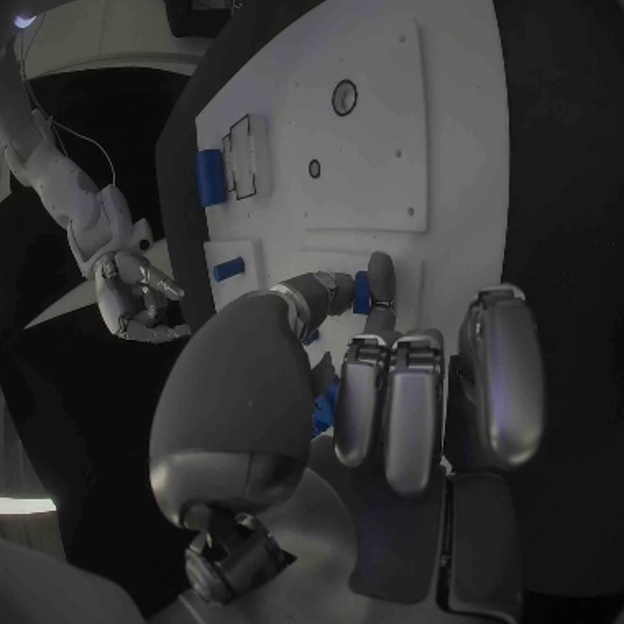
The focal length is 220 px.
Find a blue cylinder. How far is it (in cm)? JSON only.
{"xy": [211, 181], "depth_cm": 24.6}
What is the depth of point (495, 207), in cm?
10.6
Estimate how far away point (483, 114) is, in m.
0.093
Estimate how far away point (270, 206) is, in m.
0.224
